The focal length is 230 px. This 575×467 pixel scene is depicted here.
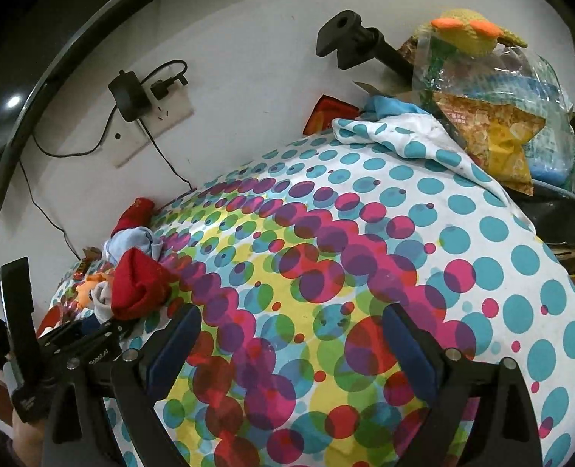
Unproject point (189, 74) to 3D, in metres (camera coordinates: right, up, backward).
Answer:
(-0.137, 0.223, -0.249)

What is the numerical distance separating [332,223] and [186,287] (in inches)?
5.78

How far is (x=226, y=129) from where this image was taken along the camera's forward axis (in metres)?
0.316

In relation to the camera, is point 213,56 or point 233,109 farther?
point 233,109

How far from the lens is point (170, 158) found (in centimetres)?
32.6

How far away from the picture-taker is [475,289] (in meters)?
0.101

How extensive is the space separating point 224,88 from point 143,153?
164 mm

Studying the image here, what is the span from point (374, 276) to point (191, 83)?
32.8cm

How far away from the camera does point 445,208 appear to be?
0.488ft

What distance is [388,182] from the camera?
193 millimetres

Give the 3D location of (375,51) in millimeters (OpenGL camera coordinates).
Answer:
(106, 224, -205)

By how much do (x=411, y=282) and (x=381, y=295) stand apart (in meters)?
0.021

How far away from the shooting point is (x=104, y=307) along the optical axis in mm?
158

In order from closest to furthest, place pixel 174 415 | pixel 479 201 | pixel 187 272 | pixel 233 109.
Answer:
pixel 174 415 → pixel 479 201 → pixel 187 272 → pixel 233 109

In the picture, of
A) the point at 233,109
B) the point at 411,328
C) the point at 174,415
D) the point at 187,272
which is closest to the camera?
the point at 411,328

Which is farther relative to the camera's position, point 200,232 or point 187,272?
point 200,232

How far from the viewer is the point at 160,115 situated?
0.899 ft

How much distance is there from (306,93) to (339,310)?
30.1cm

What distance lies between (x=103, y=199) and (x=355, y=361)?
46.9 cm

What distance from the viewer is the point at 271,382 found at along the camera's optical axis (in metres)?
0.115

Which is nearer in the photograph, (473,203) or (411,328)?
(411,328)

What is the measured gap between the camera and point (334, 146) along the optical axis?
0.920 ft

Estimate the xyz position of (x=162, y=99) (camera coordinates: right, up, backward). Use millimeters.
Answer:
(-179, 194, -258)
